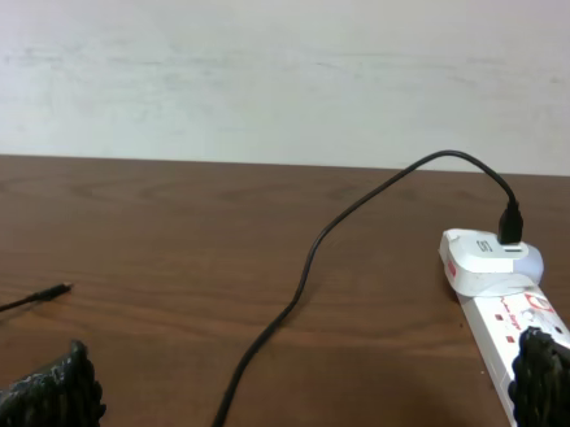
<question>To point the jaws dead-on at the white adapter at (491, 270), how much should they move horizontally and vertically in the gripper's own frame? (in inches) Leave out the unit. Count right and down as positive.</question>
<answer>(+5.8, +3.5)</answer>
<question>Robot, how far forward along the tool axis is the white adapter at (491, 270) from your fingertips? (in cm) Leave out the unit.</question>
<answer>21.0</answer>
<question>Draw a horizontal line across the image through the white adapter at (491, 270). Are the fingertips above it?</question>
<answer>no</answer>
